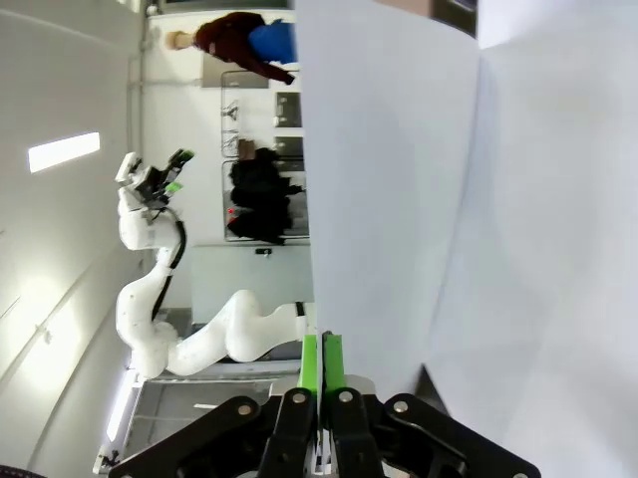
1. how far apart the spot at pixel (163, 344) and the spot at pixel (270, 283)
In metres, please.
Roughly 3.85 m in a straight line.
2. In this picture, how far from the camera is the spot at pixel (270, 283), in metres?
About 4.85 m.
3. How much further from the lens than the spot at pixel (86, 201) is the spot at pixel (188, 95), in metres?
1.08 m farther.
